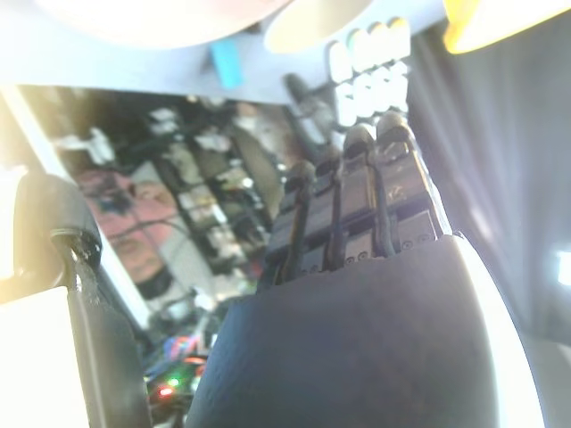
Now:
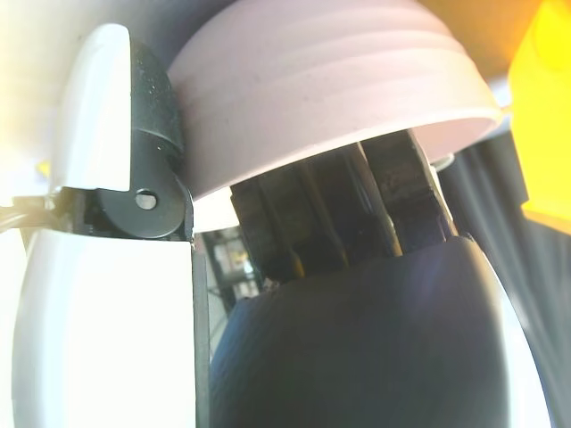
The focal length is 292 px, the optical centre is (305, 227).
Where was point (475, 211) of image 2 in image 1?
[428, 107]
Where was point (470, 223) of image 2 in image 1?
[423, 120]
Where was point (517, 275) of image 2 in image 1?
[470, 166]
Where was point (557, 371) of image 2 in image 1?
[507, 252]
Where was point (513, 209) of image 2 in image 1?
[464, 99]
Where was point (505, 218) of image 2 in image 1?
[456, 109]
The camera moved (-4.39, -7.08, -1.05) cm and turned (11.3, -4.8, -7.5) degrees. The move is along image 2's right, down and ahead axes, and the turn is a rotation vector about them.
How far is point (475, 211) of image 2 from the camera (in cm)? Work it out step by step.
In image 1: (428, 107)
Lens distortion: small
With the camera's turn undone = (428, 107) rotated by (-11.3, 4.8, 7.5) degrees = (461, 184)
Disparity in y = 184 - 211 = -27 px
Pixels from centre = 184 - 227 = -43 px
Depth = (focal length * move down - pixels from centre * move ahead) / disparity = (292 * (-7.08) - (-43) * (-1.05)) / (-27) = (-2067.36 - 45.15) / (-27) = -2112.51 / (-27) = 78.2 cm
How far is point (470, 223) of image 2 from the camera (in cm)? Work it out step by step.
In image 1: (423, 120)
Lens distortion: small
With the camera's turn undone = (423, 120) rotated by (-11.3, 4.8, 7.5) degrees = (456, 196)
Disparity in y = 196 - 223 = -27 px
Pixels from centre = 196 - 227 = -31 px
Depth = (focal length * move down - pixels from centre * move ahead) / disparity = (292 * (-7.08) - (-31) * (-1.05)) / (-27) = (-2067.36 - 32.55) / (-27) = -2099.91 / (-27) = 77.8 cm
